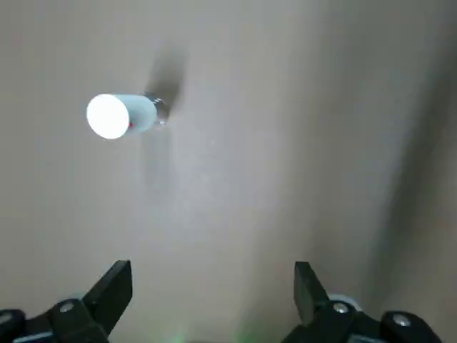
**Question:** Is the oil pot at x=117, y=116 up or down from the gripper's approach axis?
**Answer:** up

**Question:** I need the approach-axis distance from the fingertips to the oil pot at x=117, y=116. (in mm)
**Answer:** 228 mm

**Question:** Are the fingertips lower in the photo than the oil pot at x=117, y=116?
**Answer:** yes

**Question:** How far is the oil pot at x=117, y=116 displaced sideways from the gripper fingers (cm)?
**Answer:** left 14.7 cm

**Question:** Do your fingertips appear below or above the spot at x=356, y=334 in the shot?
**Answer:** above

